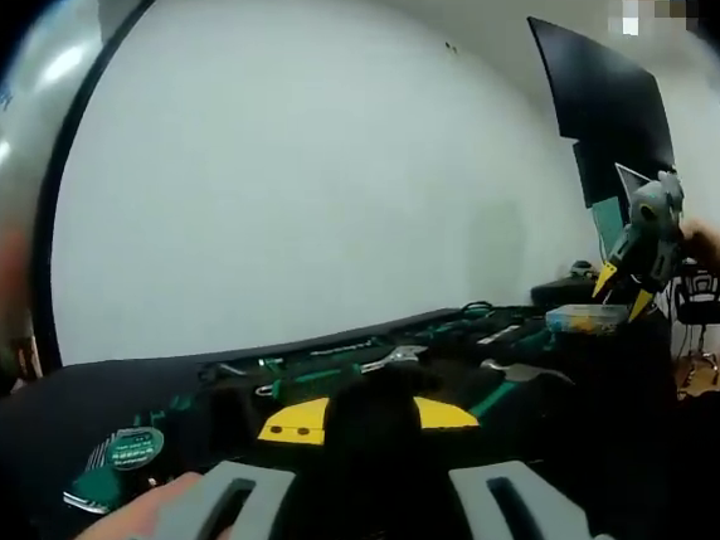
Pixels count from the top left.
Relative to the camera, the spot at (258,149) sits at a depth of 631 millimetres.
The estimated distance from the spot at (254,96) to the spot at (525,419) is 892 millimetres.
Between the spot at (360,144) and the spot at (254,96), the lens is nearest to the spot at (254,96).
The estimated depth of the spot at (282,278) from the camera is 645 millimetres.
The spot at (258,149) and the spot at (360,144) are 321 millimetres apart.
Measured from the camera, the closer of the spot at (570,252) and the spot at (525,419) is the spot at (525,419).
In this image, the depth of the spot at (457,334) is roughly 365 millimetres.
